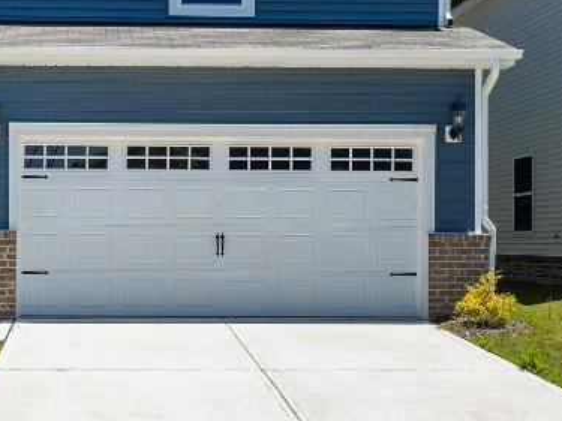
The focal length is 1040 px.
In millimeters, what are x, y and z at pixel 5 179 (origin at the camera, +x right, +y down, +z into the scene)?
(-3326, -373, 12252)

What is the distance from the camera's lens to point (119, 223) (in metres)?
12.6

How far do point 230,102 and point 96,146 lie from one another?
1715 mm

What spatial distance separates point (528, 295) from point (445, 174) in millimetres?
4606

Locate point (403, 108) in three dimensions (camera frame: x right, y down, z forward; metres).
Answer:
(1.47, -1.26, 13.08)

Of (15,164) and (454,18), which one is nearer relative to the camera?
(15,164)

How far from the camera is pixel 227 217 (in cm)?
1279

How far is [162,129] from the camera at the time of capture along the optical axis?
41.0 ft

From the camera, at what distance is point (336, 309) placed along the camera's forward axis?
1307 centimetres

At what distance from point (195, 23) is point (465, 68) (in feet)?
11.7

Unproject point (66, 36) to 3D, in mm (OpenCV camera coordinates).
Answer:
(-2670, -2175, 12698)

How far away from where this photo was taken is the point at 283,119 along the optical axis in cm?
1276

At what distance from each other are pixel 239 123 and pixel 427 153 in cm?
236

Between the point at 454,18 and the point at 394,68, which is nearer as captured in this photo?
the point at 394,68

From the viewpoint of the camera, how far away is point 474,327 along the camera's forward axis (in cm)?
1245

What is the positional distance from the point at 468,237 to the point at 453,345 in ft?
6.99

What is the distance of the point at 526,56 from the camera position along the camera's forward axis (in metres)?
21.0

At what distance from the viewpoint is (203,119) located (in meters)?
12.6

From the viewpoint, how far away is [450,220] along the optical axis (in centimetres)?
1320

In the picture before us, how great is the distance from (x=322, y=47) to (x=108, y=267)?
12.2 feet
